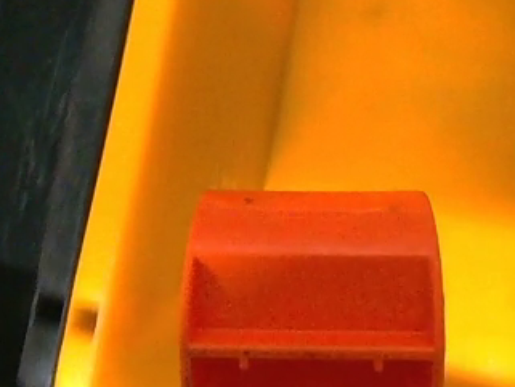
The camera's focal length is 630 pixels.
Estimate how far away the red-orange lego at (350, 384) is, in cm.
7.1
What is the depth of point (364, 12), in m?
0.198
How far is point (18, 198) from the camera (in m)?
0.228
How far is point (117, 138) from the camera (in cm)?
13.2
